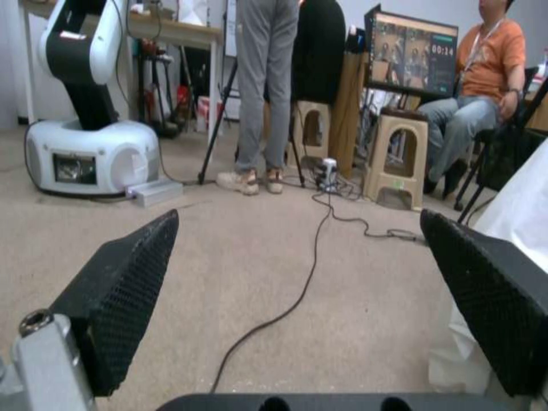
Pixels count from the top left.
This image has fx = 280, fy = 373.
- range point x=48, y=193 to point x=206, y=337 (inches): 37.9
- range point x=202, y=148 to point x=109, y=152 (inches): 39.4
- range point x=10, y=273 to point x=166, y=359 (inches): 19.9
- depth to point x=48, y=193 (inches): 45.4
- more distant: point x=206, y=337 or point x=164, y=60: point x=164, y=60
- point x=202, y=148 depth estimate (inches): 82.7
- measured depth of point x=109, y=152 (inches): 44.2
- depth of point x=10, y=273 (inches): 29.2
